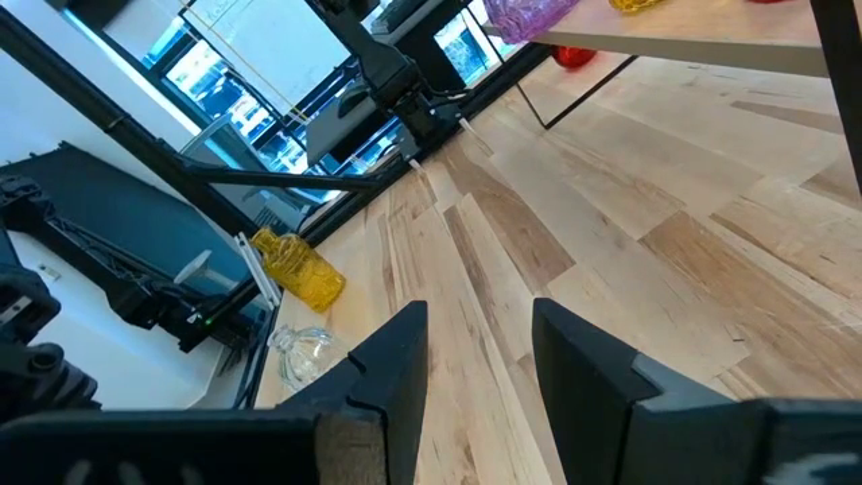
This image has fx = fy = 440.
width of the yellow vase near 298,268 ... 6.1 cm
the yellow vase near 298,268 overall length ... 13.4 cm
